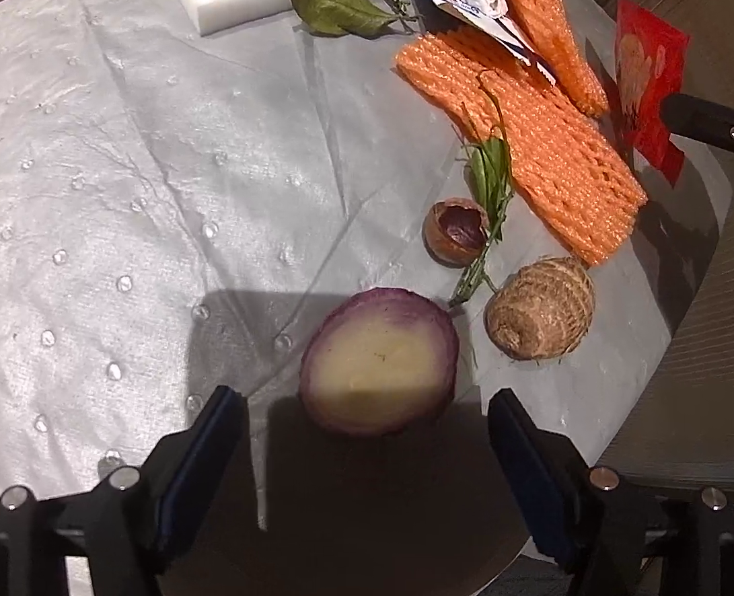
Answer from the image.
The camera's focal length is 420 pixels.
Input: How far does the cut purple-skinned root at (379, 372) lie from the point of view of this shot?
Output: The depth is 11.3cm.
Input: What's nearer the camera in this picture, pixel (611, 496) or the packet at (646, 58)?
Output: The nearer one is pixel (611, 496).
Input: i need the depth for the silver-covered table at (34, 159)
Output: That's 11.2cm.
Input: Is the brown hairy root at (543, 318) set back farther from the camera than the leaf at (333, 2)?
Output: No.
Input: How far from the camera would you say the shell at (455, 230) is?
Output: The shell at (455, 230) sits about 14.1cm away.
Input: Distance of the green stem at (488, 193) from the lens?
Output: Estimated at 14.3cm.
